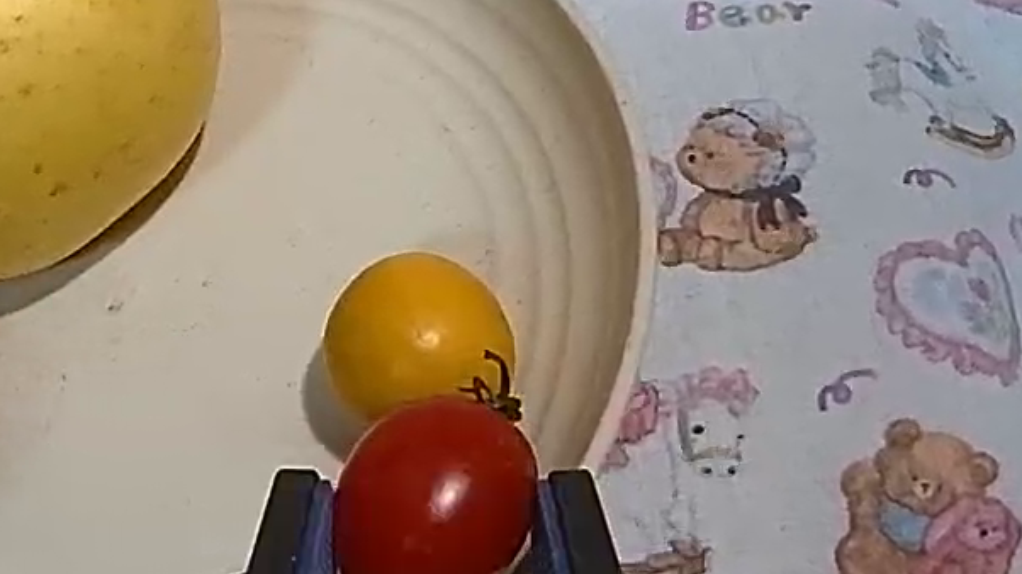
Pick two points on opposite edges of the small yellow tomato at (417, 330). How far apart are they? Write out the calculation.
Real span ≈ 2.8 cm
Edges: (324, 356), (500, 307)
Span in the image = √((500 - 324)² + (356 - 307)²) = 183 px
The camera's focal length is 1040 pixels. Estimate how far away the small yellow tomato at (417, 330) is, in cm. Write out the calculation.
Depth = focal length · real span / span in the image = 1040 · 2.8 / 183 = 15.9 cm
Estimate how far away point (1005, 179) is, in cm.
19.7
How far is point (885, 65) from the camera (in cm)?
19.9
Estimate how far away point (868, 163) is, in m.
0.187
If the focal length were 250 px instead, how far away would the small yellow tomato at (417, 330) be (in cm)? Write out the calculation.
Depth = focal length · real span / span in the image = 250 · 2.8 / 183 = 3.8 cm
